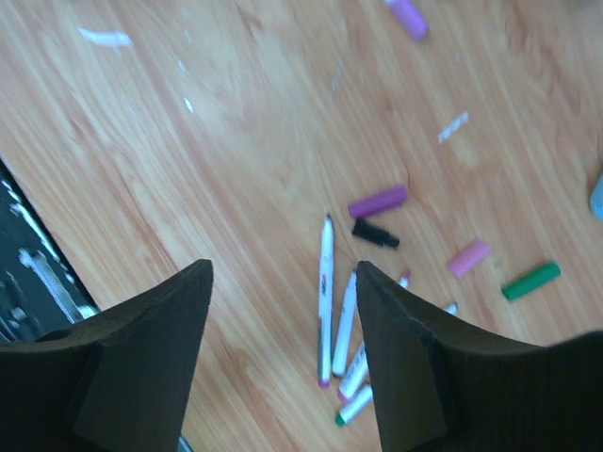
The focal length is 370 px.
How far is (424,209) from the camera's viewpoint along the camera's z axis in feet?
0.875

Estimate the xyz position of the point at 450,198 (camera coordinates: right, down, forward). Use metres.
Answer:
(0.110, -0.018, 0.265)

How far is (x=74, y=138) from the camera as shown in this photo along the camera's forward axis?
25.9cm

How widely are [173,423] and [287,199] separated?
17.8 centimetres

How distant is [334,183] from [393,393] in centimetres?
18.3

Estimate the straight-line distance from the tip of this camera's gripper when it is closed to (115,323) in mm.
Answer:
74

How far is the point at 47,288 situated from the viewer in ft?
0.904

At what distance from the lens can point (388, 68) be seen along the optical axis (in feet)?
0.828

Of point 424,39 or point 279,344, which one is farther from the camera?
point 279,344

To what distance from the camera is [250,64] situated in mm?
252

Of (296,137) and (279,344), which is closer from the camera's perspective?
(296,137)

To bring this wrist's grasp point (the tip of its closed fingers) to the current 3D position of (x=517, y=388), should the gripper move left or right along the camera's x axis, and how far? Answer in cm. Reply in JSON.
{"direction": "right", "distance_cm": 3.5}

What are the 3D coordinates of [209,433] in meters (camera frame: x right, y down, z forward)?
(-0.072, 0.169, 0.293)

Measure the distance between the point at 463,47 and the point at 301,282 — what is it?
200 millimetres

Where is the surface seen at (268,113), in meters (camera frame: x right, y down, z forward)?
(-0.022, -0.077, 0.257)

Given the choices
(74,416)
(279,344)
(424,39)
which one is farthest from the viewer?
(279,344)

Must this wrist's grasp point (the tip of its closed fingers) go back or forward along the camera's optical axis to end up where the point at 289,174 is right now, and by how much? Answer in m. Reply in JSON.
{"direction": "forward", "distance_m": 0.114}

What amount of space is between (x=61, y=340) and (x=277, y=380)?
239mm

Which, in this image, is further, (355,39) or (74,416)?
(355,39)

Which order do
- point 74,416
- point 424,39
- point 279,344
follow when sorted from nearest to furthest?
point 74,416, point 424,39, point 279,344

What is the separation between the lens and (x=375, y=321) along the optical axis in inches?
4.61

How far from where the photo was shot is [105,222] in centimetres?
26.8

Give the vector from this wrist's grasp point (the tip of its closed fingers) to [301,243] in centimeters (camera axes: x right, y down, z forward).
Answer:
(0.8, -0.5, 12.1)

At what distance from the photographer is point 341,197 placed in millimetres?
265

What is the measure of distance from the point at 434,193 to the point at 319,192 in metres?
0.083

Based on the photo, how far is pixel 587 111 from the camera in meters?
0.256

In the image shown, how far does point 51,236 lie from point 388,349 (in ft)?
0.889
